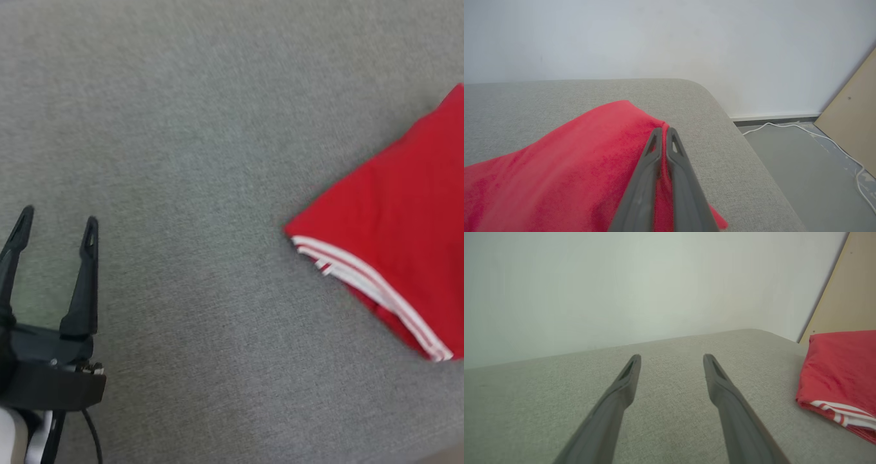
The camera sees point <575, 88> at a depth of 24.1 centimeters.
Point <554, 88> appears at a camera distance of 23.3 centimeters.
The distance from the camera to point <597, 93> is 24.1 centimeters.
